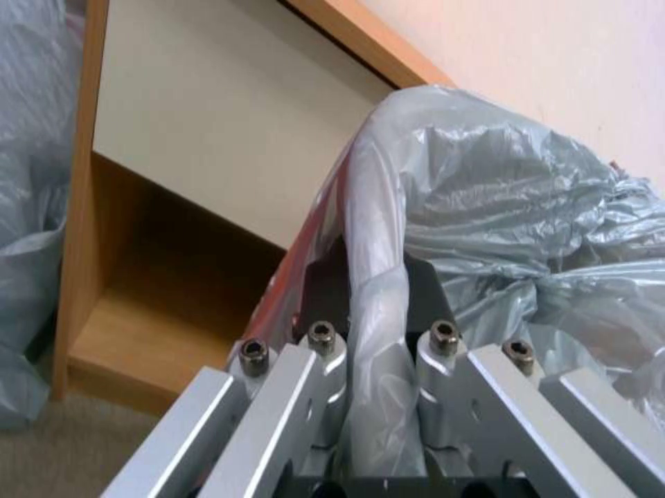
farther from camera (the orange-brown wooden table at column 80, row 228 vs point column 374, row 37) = orange-brown wooden table at column 80, row 228
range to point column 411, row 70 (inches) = 9.4
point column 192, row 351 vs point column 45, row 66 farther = point column 192, row 351
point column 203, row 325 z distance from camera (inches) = 19.2
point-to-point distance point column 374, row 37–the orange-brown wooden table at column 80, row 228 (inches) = 11.2
